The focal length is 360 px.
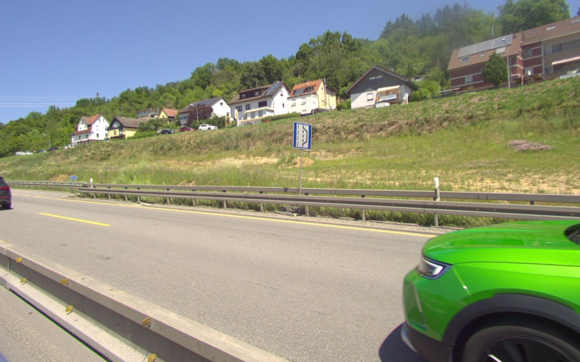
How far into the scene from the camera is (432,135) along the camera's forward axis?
37.0 meters

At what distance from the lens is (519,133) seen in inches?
1123

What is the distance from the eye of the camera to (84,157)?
75.0 metres

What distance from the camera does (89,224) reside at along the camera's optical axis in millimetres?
10883

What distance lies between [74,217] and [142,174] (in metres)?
21.3

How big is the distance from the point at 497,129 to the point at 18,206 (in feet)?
109

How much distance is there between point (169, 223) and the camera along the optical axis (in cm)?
1094

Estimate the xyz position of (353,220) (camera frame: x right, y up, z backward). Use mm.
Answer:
(1806, -1114, -10519)

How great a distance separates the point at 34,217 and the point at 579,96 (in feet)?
122

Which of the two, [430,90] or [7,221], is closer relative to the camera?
[7,221]

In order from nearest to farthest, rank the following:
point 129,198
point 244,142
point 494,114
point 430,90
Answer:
point 129,198
point 494,114
point 244,142
point 430,90

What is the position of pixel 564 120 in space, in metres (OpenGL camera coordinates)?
(19.66, 4.21, -26.81)

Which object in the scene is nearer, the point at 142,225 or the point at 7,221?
the point at 142,225

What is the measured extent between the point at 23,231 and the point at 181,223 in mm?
4225

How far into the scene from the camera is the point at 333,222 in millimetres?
10486

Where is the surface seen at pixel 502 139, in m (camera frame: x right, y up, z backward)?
(16.25, 3.08, -28.43)

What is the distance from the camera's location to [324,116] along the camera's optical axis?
51843mm

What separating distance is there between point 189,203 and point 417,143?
27137 millimetres

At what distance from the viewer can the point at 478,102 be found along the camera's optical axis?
38764mm

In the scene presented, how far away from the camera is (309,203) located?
36.9ft

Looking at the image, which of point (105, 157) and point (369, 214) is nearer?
point (369, 214)

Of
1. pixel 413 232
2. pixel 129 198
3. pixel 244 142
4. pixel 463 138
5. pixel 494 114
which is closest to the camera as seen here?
pixel 413 232

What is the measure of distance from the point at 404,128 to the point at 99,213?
114ft
